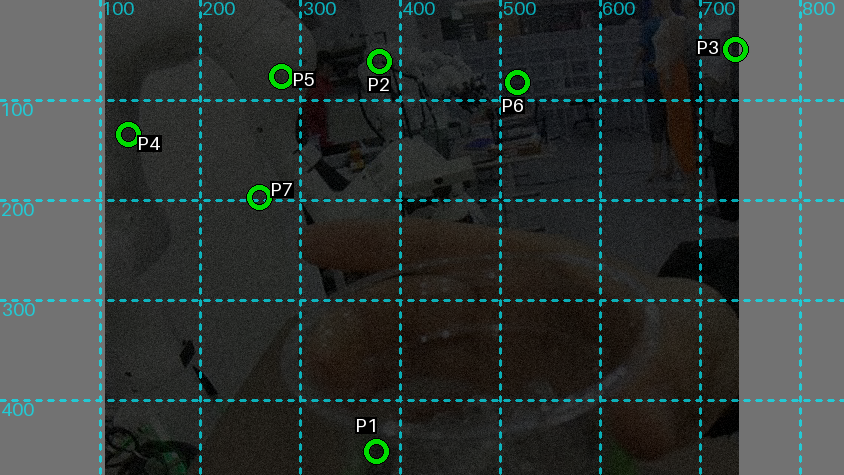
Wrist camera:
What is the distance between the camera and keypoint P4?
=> 0.63 meters
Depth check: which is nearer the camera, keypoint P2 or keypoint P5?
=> keypoint P5
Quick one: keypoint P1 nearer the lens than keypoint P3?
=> yep
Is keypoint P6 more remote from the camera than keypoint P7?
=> yep
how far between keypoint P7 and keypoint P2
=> 1.31 meters
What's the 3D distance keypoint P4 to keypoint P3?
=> 2.90 meters
